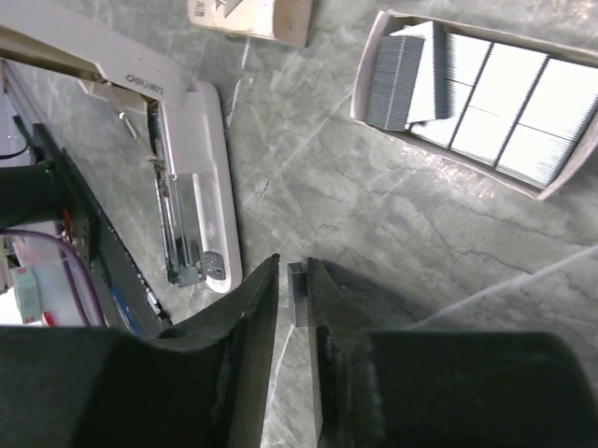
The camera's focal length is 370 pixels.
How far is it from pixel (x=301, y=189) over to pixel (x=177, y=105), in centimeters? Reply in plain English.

The distance of pixel (x=301, y=189) from pixel (x=177, y=105) is about 6.7 centimeters.

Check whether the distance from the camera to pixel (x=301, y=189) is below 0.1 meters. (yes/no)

no

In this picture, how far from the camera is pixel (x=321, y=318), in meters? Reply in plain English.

The camera is separated from pixel (x=321, y=318) by 0.086 meters.

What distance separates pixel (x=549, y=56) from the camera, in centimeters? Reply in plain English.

From the viewpoint of this photo, pixel (x=549, y=56) is 7.9 centimeters away.

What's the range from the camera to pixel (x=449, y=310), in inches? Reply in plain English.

The distance between the lens and pixel (x=449, y=310) is 4.4 inches.

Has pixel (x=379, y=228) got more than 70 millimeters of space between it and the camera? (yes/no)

yes

